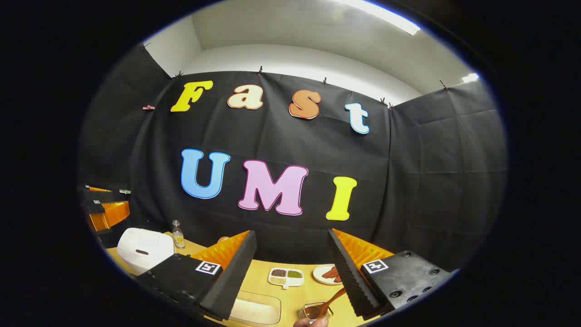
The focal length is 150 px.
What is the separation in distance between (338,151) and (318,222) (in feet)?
1.608

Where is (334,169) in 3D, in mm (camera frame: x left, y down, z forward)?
(-256, 14, 827)

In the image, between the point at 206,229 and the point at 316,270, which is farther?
the point at 206,229

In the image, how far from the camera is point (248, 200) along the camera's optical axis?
747 millimetres

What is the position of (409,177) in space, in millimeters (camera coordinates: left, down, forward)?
(-783, 80, 728)

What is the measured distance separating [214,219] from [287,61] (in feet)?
5.192

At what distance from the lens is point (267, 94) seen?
0.834m

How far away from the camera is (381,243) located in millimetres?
727

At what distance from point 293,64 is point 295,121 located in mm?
835

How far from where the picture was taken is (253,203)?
29.48 inches

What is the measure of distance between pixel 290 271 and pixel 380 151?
1017 millimetres

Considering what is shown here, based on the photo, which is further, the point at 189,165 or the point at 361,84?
the point at 361,84

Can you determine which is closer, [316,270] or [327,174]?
[316,270]

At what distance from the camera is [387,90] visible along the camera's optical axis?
118.4cm

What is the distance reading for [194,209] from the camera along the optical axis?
2.274ft

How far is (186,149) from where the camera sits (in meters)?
0.705

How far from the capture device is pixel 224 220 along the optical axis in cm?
71.6

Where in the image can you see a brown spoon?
(324, 304)
